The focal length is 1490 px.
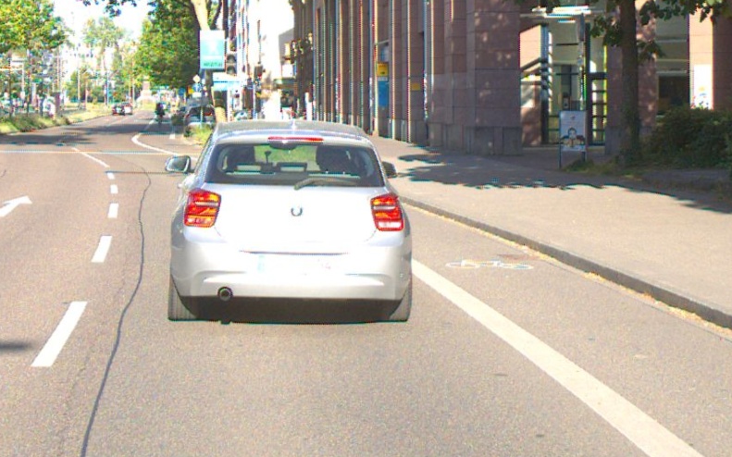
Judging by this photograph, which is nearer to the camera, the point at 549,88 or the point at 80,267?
the point at 80,267

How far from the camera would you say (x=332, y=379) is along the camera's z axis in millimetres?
9370

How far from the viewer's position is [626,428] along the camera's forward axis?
7500 mm

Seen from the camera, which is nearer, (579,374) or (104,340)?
(579,374)

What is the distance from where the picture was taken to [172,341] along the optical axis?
999cm

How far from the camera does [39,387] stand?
8.42m

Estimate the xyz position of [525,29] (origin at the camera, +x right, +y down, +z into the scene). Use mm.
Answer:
(5187, -6179, 48320)

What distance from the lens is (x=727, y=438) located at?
7.22 meters

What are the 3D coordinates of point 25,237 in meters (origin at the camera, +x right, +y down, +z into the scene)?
(-3.99, 0.10, 17.51)

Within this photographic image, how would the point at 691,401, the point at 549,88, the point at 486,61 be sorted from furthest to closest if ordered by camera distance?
the point at 549,88, the point at 486,61, the point at 691,401

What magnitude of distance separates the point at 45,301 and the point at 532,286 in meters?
4.28

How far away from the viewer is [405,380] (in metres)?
8.69

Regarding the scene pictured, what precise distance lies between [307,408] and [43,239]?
32.5 feet

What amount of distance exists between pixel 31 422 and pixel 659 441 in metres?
3.06

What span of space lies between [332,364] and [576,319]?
2792mm

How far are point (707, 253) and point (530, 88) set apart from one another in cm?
3378

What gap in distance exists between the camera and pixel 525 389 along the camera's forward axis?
330 inches

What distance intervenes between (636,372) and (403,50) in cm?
4900

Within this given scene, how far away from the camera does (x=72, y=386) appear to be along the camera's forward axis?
8497 mm

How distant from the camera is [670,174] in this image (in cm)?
2551

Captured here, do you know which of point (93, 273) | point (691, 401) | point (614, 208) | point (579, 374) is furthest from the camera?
point (614, 208)

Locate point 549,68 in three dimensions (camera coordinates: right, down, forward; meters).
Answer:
(5.93, -4.92, 48.21)

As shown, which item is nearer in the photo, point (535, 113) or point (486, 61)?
point (486, 61)
